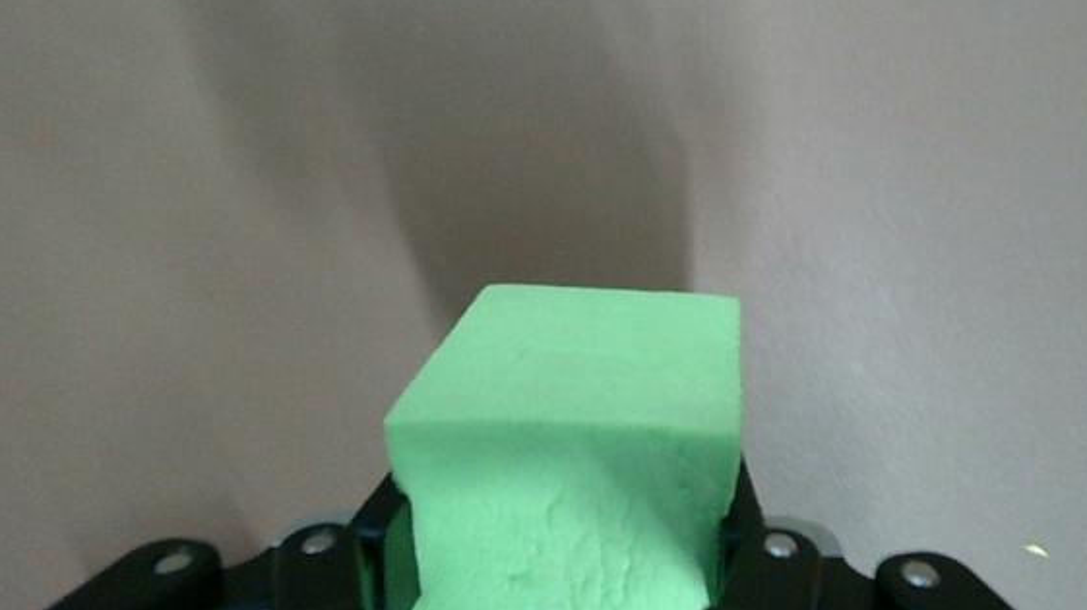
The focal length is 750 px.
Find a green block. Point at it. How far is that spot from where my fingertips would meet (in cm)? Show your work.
Where the fingertips would meet: pixel (575, 501), depth: about 16.4 cm
Green block: pixel (566, 432), depth: about 12.1 cm
Forward = object depth - fingertip depth = 12.1 - 16.4 = -4.3 cm
Right of the fingertips: about 0.1 cm
Down from the fingertips: about -2.7 cm
Straight-line distance = sqrt(forward^2 + right^2 + down^2) = sqrt((-4.3)^2 + 0.1^2 + (-2.7)^2) = 5.1 cm
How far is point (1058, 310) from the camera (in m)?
0.207
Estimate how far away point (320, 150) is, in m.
0.210
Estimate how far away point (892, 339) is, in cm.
21.3
